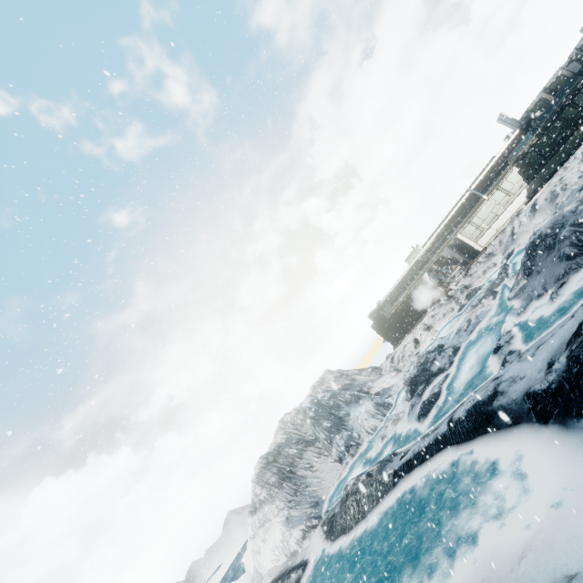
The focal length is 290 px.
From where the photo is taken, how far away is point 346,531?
13.5m

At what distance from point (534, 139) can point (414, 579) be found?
31921 mm

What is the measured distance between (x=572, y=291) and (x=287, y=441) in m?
24.7

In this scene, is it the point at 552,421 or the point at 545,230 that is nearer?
the point at 552,421

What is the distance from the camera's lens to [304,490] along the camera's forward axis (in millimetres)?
21938

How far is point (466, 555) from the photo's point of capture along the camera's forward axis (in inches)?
286

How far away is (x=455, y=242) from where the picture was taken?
29.4m

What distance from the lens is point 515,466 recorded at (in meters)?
7.89

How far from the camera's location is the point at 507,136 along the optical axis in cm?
3522

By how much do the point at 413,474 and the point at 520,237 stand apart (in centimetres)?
2045

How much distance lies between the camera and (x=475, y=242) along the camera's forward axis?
28578 millimetres

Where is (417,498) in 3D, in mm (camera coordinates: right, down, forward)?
(4731, 7770, 10930)

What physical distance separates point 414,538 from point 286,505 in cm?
1394

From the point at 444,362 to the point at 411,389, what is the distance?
280 cm

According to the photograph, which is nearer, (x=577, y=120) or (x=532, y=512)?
(x=532, y=512)

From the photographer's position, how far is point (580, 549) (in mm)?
5082

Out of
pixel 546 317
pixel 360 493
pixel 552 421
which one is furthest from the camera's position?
pixel 360 493

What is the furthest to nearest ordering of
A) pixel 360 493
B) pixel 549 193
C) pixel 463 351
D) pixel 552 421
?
pixel 549 193 > pixel 463 351 > pixel 360 493 > pixel 552 421

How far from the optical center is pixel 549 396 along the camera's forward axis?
7.84 m

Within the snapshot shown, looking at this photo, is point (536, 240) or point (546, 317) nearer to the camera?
point (546, 317)

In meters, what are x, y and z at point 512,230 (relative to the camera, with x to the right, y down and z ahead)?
(18.02, -4.94, 23.78)

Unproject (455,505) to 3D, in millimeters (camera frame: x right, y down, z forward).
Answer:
(5055, 6567, 8961)

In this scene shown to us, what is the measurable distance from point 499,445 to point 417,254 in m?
30.9
